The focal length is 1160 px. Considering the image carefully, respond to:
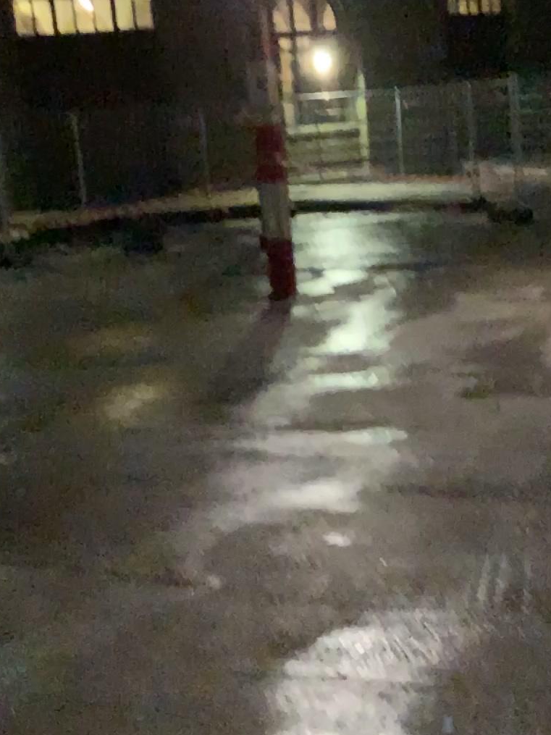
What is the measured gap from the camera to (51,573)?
3.92m

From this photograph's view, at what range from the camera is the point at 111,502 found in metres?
4.65

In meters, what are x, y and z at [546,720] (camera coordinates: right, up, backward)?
(0.63, -0.82, -2.69)

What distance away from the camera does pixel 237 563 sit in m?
3.87

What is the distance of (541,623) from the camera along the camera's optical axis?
3210 millimetres

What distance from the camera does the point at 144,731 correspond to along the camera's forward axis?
2828 millimetres

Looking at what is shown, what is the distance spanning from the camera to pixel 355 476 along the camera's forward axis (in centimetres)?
471

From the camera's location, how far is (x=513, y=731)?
2.65 meters

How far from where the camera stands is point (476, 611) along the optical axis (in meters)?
3.32

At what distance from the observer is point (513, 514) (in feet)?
13.5
